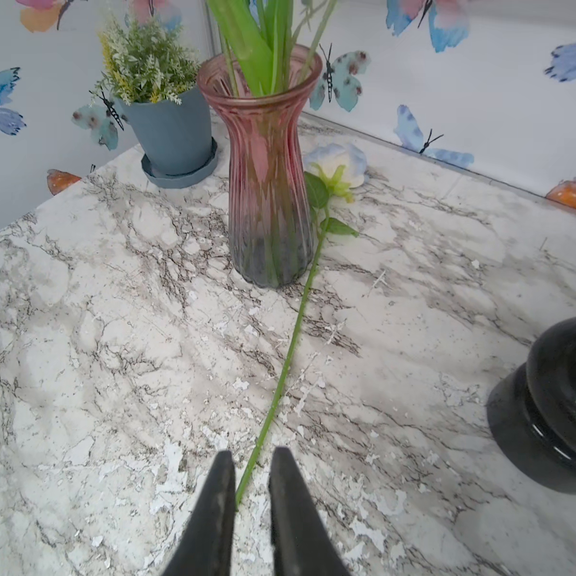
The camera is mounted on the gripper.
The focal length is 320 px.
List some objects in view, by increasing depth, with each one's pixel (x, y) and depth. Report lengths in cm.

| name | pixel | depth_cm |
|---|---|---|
| artificial flower stem | [240, 30] | 24.1 |
| pink glass vase | [272, 234] | 32.8 |
| blue potted plant | [150, 76] | 43.1 |

